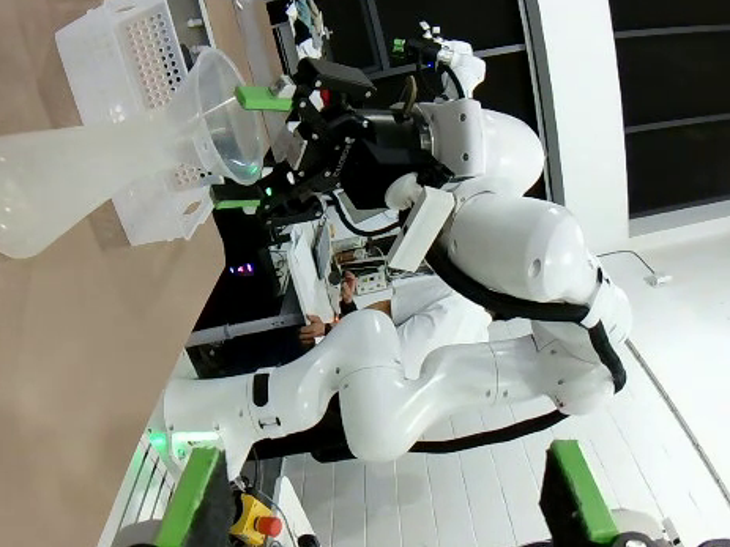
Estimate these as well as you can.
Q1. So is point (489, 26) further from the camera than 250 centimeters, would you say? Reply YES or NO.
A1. YES

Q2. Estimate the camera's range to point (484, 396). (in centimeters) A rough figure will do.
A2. 85

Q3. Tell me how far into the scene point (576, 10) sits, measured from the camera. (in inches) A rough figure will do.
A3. 165

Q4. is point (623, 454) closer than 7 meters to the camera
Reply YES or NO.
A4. YES

